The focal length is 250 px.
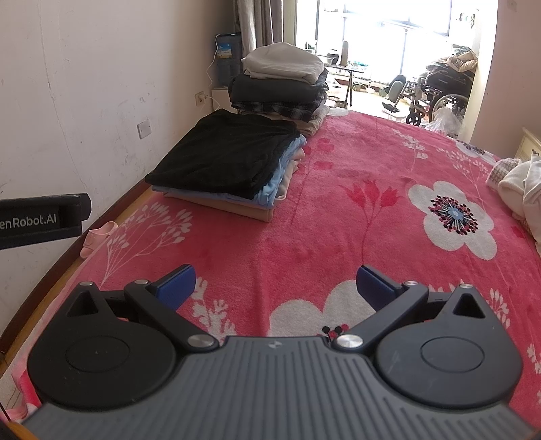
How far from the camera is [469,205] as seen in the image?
47.9 cm

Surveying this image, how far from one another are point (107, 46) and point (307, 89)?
94.6 centimetres

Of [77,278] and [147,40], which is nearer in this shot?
[77,278]

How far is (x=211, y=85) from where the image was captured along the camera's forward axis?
1.57 metres

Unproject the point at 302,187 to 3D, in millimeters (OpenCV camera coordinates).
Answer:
(55, -48, 506)

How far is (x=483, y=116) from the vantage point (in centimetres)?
123.0

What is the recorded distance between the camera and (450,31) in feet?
6.42

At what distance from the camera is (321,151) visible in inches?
24.52

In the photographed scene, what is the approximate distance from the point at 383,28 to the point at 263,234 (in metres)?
3.30

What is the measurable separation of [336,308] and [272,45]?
75.0 centimetres

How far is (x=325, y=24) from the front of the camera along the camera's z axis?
7.638ft

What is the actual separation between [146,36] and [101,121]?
1.641 ft

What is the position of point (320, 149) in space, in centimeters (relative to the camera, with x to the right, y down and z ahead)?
(11.5, -15.8, 63.1)

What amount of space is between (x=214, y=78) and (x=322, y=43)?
1.55 metres

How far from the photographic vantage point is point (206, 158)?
17.38 inches

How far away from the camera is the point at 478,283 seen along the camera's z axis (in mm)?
316

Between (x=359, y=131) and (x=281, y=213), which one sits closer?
(x=281, y=213)

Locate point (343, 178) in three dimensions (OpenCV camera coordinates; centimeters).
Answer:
(14.8, -7.1, 53.9)

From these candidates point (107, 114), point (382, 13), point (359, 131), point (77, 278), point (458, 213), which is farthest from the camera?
point (382, 13)

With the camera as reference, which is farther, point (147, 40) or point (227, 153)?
point (147, 40)

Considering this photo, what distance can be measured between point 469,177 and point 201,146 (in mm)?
713

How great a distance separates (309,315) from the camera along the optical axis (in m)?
0.30

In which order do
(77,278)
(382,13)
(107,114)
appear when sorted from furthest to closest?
1. (382,13)
2. (107,114)
3. (77,278)
